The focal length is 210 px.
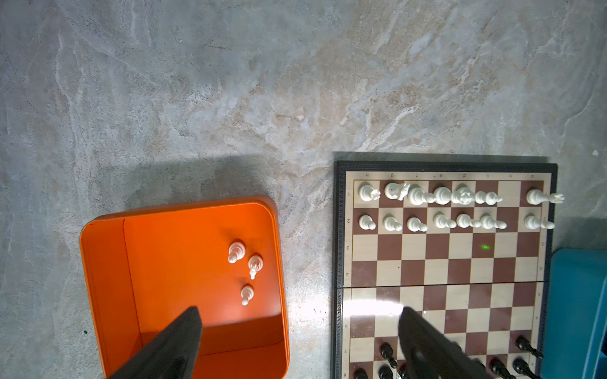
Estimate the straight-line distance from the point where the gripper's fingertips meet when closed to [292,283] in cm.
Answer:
19.2

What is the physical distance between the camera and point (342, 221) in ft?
0.848

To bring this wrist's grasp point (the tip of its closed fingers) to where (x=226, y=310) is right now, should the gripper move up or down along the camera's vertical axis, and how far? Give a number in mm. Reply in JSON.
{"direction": "down", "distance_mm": 87}

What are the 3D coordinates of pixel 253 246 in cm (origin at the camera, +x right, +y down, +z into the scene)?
(-5.7, 6.0, 26.7)

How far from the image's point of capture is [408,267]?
269 mm

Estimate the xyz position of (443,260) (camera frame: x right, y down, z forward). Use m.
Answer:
(0.184, 0.078, 0.271)

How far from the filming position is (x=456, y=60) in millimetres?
269

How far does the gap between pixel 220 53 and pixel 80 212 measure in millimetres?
242

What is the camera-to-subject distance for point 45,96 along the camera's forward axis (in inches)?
9.51

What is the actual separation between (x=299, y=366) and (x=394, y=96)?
35.2 cm

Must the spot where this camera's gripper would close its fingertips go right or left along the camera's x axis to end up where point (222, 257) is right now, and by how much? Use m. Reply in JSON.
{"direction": "left", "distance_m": 0.095}

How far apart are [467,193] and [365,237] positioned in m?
0.132

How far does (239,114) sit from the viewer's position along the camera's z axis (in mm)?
257

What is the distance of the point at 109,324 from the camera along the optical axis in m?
0.221

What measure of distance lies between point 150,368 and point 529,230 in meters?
0.405

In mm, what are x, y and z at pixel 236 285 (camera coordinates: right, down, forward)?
(-79, 107, 269)

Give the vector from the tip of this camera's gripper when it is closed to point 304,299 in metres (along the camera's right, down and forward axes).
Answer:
(0.008, 0.078, 0.186)

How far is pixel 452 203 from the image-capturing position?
10.51 inches

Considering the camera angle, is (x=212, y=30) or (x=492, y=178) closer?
(x=212, y=30)

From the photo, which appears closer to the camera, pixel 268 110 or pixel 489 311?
pixel 268 110

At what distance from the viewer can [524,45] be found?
0.273m

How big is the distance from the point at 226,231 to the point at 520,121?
1.324 feet

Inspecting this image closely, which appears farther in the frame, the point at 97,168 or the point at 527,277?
the point at 527,277

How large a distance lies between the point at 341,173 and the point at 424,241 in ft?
0.437

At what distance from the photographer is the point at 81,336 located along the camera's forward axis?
0.869ft
